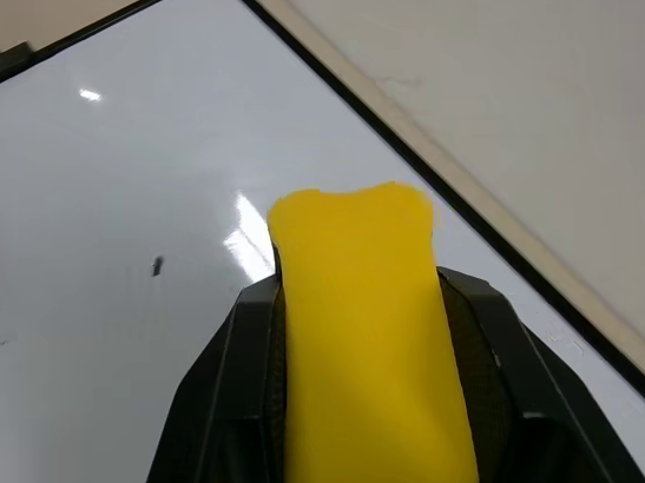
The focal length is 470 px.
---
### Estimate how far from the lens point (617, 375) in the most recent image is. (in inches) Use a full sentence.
The image puts point (617, 375) in the most recent image at a depth of 4.2 in.

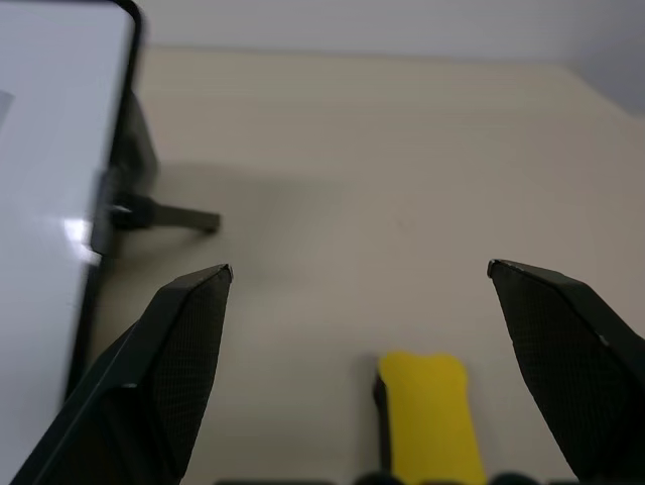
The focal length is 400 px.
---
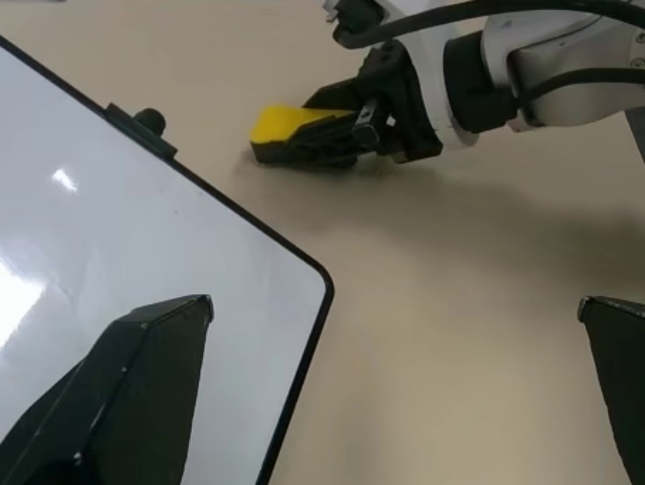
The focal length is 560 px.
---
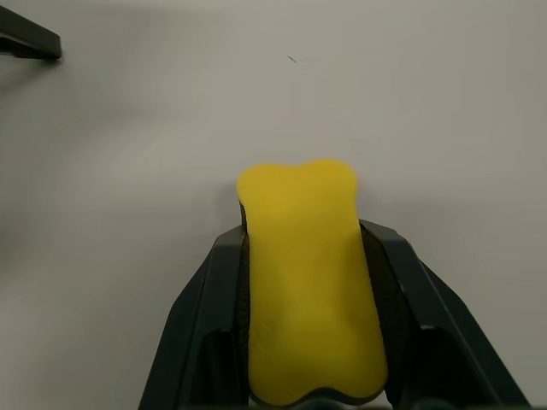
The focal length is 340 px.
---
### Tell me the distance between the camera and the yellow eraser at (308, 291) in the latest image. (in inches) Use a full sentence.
The estimated depth of the yellow eraser at (308, 291) in the latest image from the camera is 3.2 in.

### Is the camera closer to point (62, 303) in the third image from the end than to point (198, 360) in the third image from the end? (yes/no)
No.

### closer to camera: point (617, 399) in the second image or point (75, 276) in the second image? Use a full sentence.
Looking at point (617, 399) in the second image and point (75, 276) in the second image, what sits nearer the lens is point (617, 399) in the second image.

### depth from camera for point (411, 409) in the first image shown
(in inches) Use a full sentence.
In camera coordinates, point (411, 409) in the first image shown has a depth of 2.9 in.

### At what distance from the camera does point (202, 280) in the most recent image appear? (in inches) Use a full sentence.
The camera is separated from point (202, 280) in the most recent image by 2.7 in.

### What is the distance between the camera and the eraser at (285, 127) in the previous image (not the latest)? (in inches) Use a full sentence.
The eraser at (285, 127) in the previous image (not the latest) sits 14.2 in from the camera.

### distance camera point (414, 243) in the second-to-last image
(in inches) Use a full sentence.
The distance from the camera to point (414, 243) in the second-to-last image is 12.1 in.

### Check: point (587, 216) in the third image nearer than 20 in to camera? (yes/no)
Yes.

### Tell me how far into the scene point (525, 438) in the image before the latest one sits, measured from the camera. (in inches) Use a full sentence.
In camera coordinates, point (525, 438) in the image before the latest one has a depth of 8.9 in.

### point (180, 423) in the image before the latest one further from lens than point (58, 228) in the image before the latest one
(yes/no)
No.

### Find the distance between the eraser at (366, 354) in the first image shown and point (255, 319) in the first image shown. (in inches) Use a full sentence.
As the crow flies, the eraser at (366, 354) in the first image shown to point (255, 319) in the first image shown is 0.8 in.

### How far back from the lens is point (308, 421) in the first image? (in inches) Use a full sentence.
Along the camera's viewing axis, point (308, 421) in the first image is 2.9 in out.

